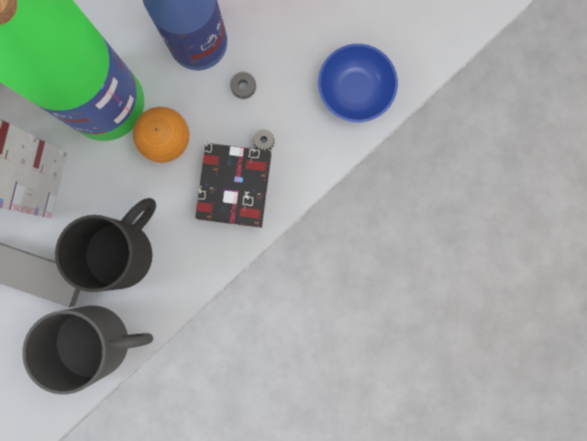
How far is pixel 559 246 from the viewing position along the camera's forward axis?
152.9cm

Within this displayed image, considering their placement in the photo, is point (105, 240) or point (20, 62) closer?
point (20, 62)

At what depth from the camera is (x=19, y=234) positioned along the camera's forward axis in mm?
794

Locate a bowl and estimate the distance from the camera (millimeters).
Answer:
(358, 83), 801 millimeters

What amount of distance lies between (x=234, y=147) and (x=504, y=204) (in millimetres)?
920

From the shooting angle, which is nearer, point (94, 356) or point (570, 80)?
point (94, 356)

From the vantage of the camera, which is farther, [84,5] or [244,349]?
[244,349]

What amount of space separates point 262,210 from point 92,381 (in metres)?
0.241

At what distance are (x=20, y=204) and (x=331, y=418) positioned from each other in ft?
3.192

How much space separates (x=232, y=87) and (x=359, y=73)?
0.141 metres

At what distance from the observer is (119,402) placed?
1.507m

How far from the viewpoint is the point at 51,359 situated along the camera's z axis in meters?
0.755

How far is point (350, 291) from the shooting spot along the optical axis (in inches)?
59.95

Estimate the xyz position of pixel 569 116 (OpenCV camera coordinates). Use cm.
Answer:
(58.8, -22.2, 154.8)

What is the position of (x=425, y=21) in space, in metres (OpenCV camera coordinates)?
(0.147, -0.222, 0.810)

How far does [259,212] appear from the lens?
766 mm

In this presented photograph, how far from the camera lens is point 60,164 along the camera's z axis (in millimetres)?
784

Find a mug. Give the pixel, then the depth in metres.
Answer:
[77,348], 0.782 metres

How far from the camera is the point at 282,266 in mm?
1526
